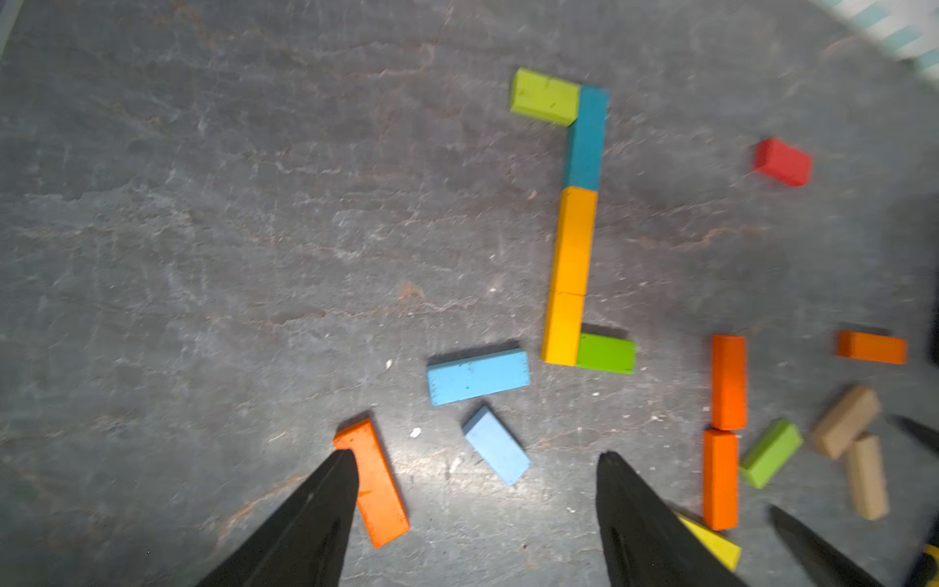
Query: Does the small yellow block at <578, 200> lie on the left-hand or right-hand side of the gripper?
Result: Right.
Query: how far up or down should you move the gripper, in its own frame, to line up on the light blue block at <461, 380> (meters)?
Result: Down: 0.101 m.
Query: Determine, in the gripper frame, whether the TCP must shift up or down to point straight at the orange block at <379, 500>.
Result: Down.
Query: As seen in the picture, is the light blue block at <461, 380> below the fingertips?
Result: No.
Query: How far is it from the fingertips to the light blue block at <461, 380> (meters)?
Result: About 0.179 m.
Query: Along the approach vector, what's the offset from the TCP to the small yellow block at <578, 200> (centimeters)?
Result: About 23.7 cm.
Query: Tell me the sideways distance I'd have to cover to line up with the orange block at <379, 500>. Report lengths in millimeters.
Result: Left: 73 mm.
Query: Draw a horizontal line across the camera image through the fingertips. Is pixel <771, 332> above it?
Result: Yes.
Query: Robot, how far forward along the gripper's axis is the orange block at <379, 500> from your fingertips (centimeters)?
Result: About 9.4 cm.
